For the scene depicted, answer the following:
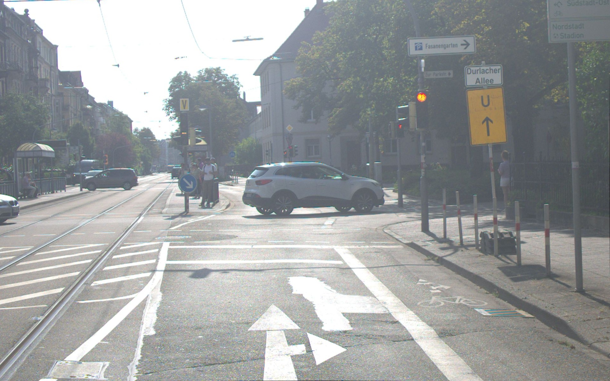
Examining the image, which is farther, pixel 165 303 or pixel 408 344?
pixel 165 303

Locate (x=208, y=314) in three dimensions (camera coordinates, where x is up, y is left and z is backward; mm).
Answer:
(-1334, 988, -11399)

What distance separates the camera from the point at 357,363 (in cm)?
857

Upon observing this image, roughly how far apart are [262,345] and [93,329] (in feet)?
6.27

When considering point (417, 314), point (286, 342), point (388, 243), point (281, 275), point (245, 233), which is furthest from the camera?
point (245, 233)

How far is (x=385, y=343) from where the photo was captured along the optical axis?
374 inches

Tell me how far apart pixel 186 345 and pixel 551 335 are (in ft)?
11.5

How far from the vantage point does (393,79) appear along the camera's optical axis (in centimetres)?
4388

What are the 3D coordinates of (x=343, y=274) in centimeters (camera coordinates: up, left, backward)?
(-125, -59, -1562)

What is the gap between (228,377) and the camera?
8174 mm

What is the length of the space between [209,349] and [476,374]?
239 cm

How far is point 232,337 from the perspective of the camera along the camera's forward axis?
394 inches

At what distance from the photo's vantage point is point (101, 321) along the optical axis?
1081cm

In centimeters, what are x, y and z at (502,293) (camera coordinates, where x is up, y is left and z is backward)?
(-130, -245, -1341)

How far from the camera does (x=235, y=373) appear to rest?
8271 mm

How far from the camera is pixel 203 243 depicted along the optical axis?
21284 millimetres

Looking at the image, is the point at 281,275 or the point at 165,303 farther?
the point at 281,275

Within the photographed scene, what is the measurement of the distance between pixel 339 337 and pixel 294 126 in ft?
225

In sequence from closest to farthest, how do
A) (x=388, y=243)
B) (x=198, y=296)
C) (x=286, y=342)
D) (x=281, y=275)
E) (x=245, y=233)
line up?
1. (x=286, y=342)
2. (x=198, y=296)
3. (x=281, y=275)
4. (x=388, y=243)
5. (x=245, y=233)

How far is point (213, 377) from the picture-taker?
26.5ft

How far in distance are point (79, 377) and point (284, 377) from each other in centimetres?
151

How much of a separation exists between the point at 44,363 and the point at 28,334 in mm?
1438

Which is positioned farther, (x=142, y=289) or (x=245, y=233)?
(x=245, y=233)
